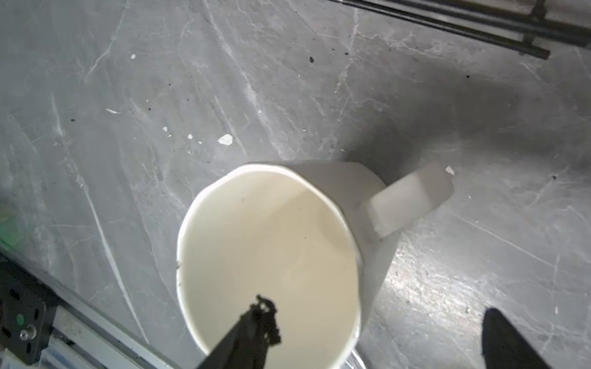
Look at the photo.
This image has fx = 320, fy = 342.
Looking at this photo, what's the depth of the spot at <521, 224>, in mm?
178 mm
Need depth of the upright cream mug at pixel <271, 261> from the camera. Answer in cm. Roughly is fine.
20 cm
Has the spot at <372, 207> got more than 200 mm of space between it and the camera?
no
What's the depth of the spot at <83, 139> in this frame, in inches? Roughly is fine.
14 in
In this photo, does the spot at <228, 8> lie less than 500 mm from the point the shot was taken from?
yes
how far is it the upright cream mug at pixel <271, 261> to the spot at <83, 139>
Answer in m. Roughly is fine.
0.26 m
